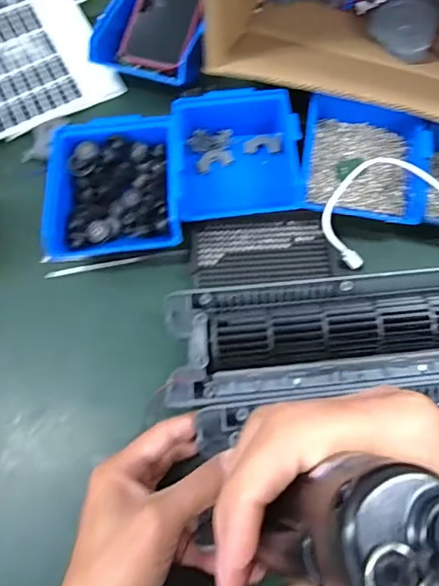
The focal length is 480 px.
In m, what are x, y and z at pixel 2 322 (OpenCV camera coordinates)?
(-0.198, 0.021, 0.485)

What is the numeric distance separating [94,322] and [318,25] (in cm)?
42.5

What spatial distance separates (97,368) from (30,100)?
0.331m

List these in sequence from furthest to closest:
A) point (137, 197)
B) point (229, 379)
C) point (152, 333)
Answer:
point (137, 197), point (152, 333), point (229, 379)

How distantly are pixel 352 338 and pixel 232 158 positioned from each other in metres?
0.234

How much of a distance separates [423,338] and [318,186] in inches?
7.07

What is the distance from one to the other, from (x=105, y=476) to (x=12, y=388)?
0.145 meters

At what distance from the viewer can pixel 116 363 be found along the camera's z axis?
0.449m

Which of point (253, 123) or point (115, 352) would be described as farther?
point (253, 123)

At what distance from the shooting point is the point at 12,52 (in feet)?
1.908

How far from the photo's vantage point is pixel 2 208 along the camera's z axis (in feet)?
1.740

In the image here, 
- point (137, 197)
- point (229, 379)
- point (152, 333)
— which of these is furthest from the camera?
point (137, 197)

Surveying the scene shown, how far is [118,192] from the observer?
49.2 centimetres

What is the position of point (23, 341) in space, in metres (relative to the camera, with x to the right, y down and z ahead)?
(-0.175, 0.037, 0.477)

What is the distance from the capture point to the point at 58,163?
462mm

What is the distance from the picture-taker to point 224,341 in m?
0.396

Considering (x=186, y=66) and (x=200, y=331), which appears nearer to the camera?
(x=200, y=331)

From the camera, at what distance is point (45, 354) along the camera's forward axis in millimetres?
470

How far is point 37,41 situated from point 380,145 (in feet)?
1.494

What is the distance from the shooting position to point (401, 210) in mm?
452

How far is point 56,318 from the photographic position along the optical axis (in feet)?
1.561

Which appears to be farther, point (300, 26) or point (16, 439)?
point (300, 26)

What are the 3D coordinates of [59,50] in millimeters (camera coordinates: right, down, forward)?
(-205, -307, 575)
